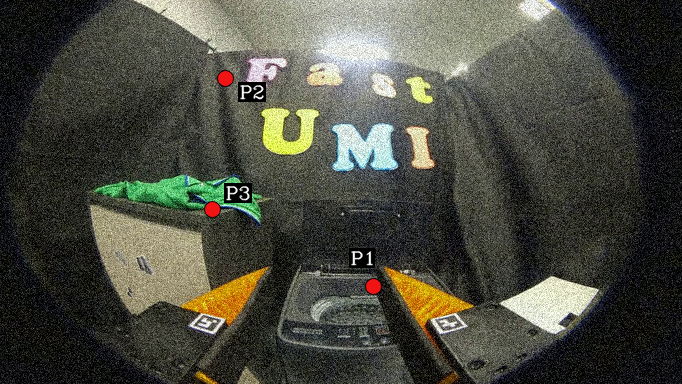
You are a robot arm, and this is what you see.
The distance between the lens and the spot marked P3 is 27.4 centimeters.
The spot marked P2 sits 97.9 centimeters from the camera.
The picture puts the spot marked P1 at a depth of 51.3 centimeters.
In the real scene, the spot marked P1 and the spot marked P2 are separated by 140.1 centimeters, point to point.
